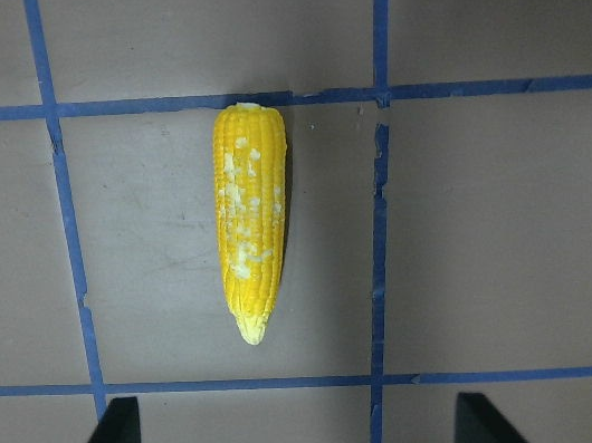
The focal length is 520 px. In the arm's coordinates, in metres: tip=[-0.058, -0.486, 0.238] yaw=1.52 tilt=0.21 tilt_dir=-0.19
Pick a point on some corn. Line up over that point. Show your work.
Corn: at (250, 232)
Where the gripper would land: (279, 212)
Offset right in the picture ≈ -0.020 m
Offset up in the picture ≈ -0.012 m
Picture right, in the arm's axes = (cos(yaw), sin(yaw)) = (cos(1.52), sin(1.52)) = (0.051, 0.999)
Picture up, in the arm's axes = (-sin(yaw), cos(yaw)) = (-0.999, 0.051)
Move = offset right × picture right + offset up × picture up = -0.020 × (0.051, 0.999) + (-0.012) × (-0.999, 0.051) = (0.011, -0.021) m
Target = tip + move = (-0.058, -0.486) + (0.011, -0.021) = (-0.047, -0.507) m
Distance to move = √(0.011² + (-0.021)²) = 0.024 m
Lined up already (within 0.02 m)? 0.024 ≥ 0.02, so no
